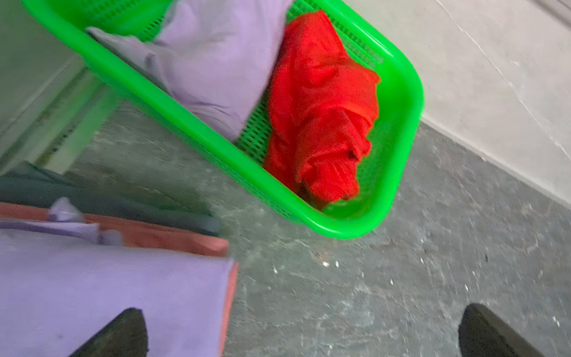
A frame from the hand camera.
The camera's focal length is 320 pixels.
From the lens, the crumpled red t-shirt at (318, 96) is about 0.324 metres away.
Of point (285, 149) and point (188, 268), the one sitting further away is point (285, 149).
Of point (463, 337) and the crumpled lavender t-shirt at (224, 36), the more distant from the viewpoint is the crumpled lavender t-shirt at (224, 36).
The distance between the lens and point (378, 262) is 0.387 metres.
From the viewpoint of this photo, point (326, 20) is 0.393 metres away.
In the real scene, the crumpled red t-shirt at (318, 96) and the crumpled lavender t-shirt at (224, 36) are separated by 0.124 metres, point to point.
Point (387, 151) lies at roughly 0.347 metres from the camera.
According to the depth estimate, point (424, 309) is 0.386 metres from the camera.
